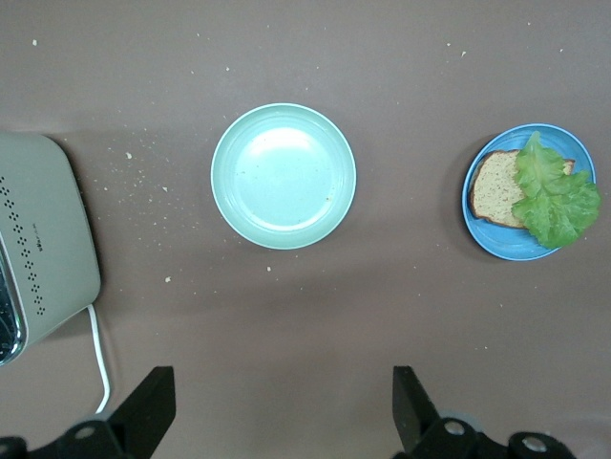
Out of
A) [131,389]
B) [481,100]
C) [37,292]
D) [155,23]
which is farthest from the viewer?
[131,389]

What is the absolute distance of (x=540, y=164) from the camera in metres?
0.518

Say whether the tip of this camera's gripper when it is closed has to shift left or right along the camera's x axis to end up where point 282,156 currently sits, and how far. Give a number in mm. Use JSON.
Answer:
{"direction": "left", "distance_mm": 27}

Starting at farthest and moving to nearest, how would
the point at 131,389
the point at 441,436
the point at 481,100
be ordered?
the point at 131,389 > the point at 481,100 > the point at 441,436

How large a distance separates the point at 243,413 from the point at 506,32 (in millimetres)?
693

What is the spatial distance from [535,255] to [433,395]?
0.277 meters

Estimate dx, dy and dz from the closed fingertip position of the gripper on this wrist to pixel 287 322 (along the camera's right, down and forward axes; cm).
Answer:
(-2.2, 7.5, 40.8)

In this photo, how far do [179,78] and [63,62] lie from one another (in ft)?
0.491

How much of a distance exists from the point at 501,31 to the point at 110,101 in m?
0.545

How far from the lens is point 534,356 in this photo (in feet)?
1.998

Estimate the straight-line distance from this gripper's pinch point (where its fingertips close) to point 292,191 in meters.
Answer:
0.384

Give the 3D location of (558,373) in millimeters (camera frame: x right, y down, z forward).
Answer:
(421, 235, 618)

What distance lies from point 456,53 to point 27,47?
571mm

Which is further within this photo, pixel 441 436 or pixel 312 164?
pixel 312 164

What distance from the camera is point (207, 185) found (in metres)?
0.524

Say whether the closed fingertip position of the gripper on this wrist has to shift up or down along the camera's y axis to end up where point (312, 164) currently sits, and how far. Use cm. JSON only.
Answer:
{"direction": "up", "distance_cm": 15.9}

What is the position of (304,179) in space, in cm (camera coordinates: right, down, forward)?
(-0.6, -7.7, 52.6)

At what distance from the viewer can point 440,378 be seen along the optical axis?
23.89 inches

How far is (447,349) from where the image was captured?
59.7 cm

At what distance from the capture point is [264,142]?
512 millimetres

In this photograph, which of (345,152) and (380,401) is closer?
(345,152)

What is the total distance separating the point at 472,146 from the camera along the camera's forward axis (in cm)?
53.7

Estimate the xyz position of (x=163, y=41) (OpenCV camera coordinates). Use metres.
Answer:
(-0.191, -0.253, 0.484)

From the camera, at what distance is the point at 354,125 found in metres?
0.520

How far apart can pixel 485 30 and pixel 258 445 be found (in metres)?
0.721

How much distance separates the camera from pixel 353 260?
1.834ft

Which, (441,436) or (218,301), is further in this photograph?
(218,301)
